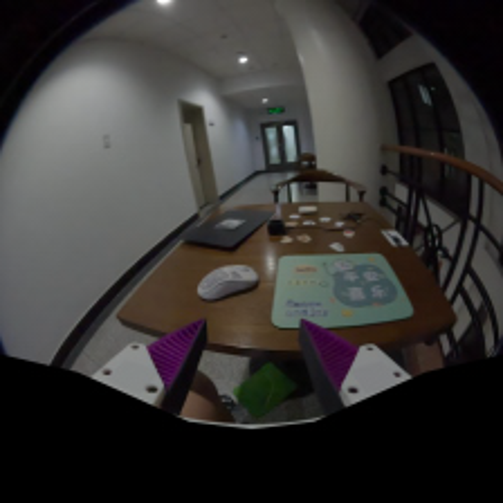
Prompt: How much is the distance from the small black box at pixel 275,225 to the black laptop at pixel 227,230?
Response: about 160 millimeters

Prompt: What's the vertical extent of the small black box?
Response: about 31 millimeters

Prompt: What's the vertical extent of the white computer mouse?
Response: about 33 millimeters

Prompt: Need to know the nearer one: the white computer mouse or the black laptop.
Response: the white computer mouse

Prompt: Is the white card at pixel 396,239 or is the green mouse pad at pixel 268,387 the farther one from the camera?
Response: the green mouse pad

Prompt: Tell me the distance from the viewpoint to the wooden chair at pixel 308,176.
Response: about 1373 millimeters

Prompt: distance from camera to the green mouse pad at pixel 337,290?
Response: about 334 millimeters

